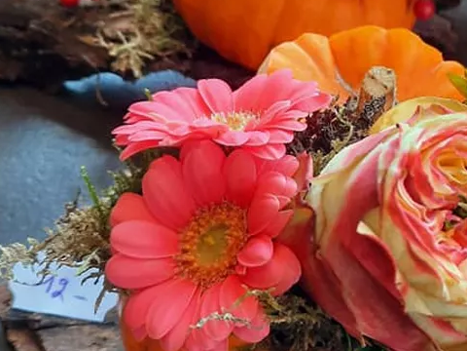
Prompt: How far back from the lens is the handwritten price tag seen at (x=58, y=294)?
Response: 47.8 centimeters

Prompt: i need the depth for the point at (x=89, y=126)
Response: 58.1 centimeters

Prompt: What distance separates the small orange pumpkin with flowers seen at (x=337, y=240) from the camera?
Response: 35.8 centimeters

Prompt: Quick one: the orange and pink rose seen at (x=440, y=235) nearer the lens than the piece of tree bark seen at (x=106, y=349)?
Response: yes

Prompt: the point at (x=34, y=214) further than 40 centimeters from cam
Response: yes

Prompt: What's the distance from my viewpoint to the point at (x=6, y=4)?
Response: 57.2 centimeters

